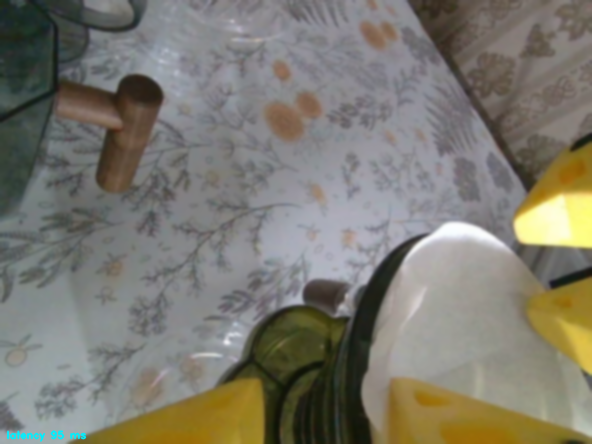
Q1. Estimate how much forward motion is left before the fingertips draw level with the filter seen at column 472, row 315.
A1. 5.1 centimetres.

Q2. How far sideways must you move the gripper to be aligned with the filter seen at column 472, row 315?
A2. Right: 4.9 centimetres.

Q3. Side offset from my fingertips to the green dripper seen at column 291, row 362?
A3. Left: 1.2 centimetres.

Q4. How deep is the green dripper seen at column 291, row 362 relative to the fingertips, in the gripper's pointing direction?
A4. 6.3 centimetres.

